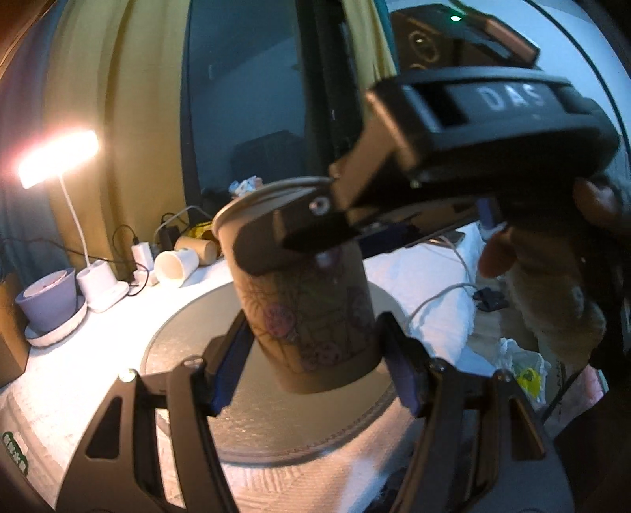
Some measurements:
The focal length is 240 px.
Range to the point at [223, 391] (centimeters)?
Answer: 7.1cm
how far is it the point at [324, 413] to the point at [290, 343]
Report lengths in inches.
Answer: 4.3in
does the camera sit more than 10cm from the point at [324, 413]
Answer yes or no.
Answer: yes
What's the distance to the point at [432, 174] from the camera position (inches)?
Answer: 1.4in
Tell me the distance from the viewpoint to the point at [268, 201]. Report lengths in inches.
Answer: 3.5in
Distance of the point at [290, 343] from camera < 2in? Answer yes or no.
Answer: no
